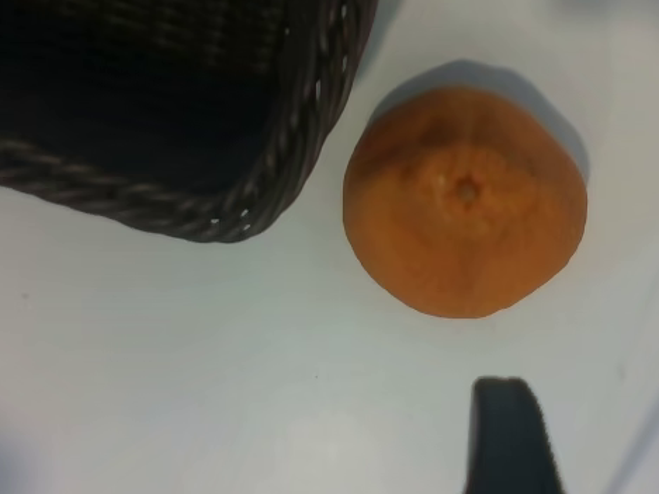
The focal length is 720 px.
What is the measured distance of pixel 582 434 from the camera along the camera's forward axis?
0.330 meters

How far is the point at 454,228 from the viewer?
271mm

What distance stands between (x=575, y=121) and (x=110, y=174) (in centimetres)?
19.6

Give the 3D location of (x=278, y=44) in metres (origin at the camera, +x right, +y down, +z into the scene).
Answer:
(-0.023, -0.092, 0.323)

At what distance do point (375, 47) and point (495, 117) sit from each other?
70 mm

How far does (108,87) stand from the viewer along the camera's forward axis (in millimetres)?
333

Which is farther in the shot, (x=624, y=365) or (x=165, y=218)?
(x=624, y=365)

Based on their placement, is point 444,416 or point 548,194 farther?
point 444,416

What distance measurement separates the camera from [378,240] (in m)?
0.297

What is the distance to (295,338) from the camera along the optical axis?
34.1 centimetres

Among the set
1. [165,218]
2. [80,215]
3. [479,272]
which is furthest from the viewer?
[80,215]

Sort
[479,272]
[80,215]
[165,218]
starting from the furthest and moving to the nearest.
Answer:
[80,215] > [479,272] > [165,218]

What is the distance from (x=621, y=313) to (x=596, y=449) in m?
0.063

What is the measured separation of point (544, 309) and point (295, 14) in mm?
173

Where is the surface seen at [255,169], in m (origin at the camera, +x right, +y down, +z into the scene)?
(-0.025, -0.026, 0.241)

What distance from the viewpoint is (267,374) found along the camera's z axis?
0.345 meters

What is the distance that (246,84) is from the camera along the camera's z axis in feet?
1.070

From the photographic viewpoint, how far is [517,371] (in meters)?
0.330

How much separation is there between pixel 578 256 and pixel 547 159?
62mm

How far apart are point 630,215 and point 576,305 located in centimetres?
4.6

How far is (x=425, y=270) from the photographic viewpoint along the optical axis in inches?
11.67

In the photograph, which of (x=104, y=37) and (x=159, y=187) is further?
(x=104, y=37)

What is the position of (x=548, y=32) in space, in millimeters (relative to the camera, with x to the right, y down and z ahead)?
(96, -94, 309)
